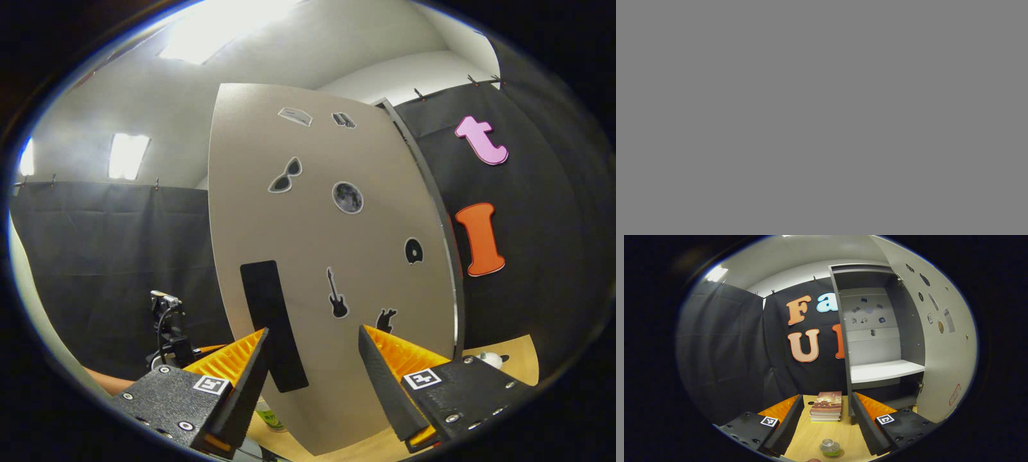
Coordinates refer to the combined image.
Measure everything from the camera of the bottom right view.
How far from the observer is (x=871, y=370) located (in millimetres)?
429

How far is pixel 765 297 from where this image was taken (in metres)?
1.024

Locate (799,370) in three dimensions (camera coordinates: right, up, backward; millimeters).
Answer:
(-247, -223, -901)

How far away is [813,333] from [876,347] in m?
0.517

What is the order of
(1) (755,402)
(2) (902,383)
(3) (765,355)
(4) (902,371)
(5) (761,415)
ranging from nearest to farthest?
(5) (761,415), (4) (902,371), (2) (902,383), (1) (755,402), (3) (765,355)

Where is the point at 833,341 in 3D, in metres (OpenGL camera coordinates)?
(0.061, 0.070, -0.806)

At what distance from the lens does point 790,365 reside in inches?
36.49

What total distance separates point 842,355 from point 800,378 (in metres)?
0.486

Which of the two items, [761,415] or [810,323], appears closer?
[761,415]

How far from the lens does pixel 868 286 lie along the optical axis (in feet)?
1.835

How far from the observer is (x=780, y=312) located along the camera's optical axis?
932 millimetres

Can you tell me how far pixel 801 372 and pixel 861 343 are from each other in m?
0.605

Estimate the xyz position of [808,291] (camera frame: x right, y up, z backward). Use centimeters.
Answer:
(-17.9, 67.6, -87.5)

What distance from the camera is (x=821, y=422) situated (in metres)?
0.440

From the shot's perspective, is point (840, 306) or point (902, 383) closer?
point (840, 306)

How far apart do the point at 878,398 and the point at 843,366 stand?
0.415 metres

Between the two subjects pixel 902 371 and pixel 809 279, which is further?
pixel 809 279

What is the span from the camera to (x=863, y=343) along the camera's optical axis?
0.611m

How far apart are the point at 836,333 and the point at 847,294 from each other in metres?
0.357

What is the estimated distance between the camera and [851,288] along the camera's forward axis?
0.613 m

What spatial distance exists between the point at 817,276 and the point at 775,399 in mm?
1628

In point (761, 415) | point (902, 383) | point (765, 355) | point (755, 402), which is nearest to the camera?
point (761, 415)

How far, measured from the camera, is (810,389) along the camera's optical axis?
89.2 cm
